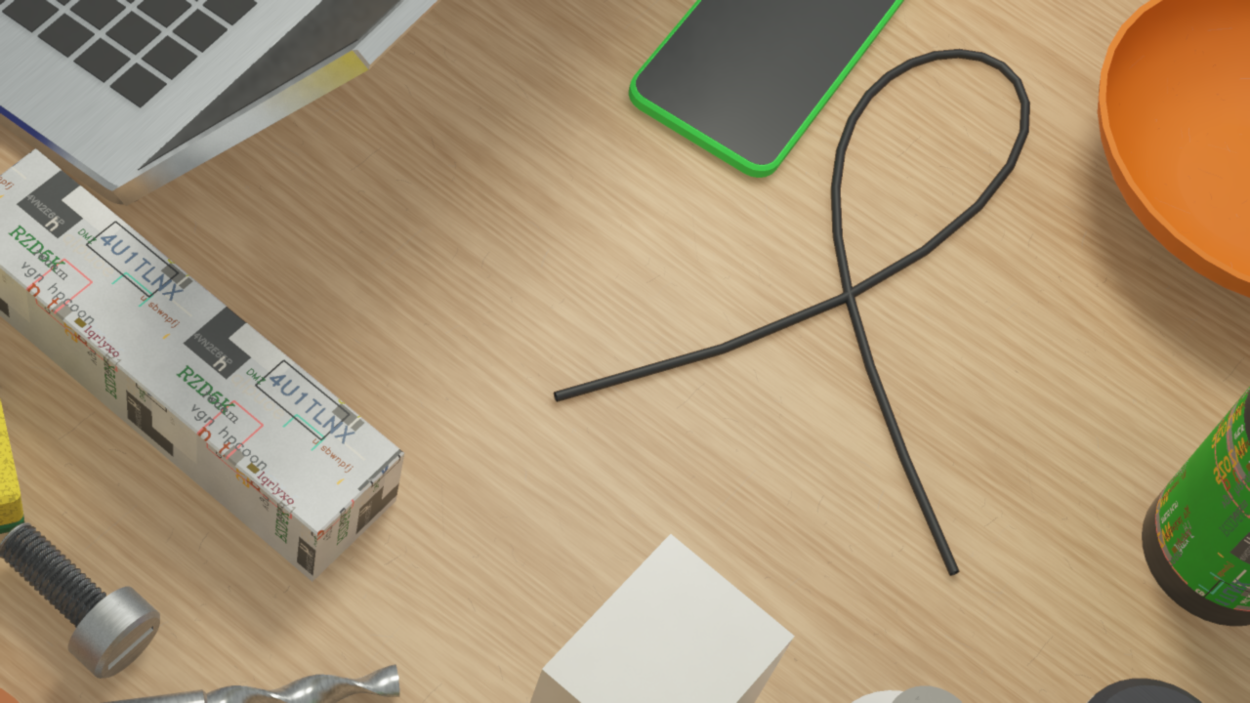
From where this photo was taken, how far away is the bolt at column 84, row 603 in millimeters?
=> Looks like 746 millimetres.
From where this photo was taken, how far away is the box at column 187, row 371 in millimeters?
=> Looks like 777 millimetres.
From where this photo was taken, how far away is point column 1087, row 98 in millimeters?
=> Looks like 971 millimetres.
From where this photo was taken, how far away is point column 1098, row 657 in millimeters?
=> Looks like 827 millimetres.
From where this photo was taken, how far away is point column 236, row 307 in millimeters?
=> Looks like 841 millimetres.
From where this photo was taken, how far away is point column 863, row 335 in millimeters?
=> Looks like 879 millimetres.
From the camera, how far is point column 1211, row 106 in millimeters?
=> Close to 975 millimetres.
